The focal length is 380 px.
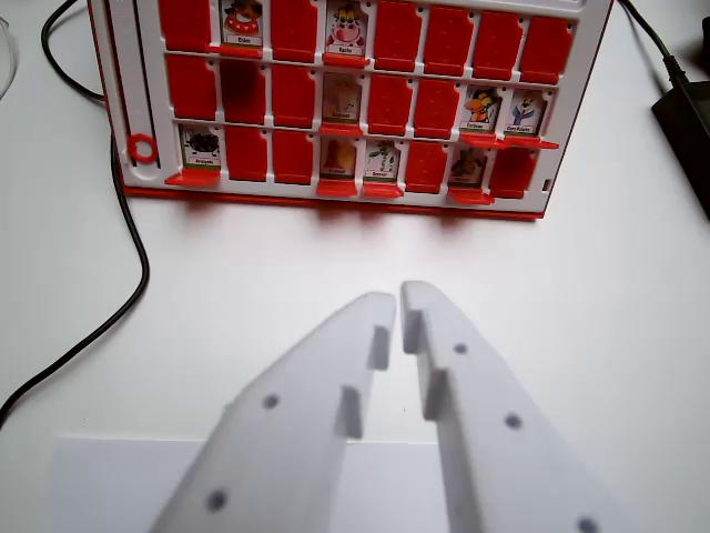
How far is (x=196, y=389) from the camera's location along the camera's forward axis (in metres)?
0.243

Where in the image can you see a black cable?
(144,263)

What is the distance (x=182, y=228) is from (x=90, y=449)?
147 mm

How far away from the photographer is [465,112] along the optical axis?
26.6 cm

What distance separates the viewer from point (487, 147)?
248mm

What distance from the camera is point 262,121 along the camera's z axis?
255 millimetres

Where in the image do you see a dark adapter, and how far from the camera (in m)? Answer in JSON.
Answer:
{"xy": [686, 117], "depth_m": 0.328}

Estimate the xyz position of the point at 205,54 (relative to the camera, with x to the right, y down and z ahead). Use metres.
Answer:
(-0.093, -0.122, 0.235)

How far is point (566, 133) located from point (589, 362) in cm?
16.2

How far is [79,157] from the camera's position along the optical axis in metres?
0.286

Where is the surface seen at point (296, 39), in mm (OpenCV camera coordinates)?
(-38, -131, 233)

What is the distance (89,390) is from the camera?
0.775 feet

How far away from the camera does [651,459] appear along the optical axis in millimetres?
254

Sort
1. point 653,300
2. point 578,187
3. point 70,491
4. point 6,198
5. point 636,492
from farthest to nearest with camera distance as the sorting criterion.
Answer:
point 578,187
point 653,300
point 6,198
point 636,492
point 70,491

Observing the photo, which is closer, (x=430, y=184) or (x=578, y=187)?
(x=430, y=184)

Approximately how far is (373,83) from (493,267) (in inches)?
6.18

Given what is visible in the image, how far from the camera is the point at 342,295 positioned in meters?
0.272

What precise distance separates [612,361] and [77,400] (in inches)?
13.98

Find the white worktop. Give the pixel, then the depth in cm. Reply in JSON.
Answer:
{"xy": [577, 311], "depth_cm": 28.5}

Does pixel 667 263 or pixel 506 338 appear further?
pixel 667 263
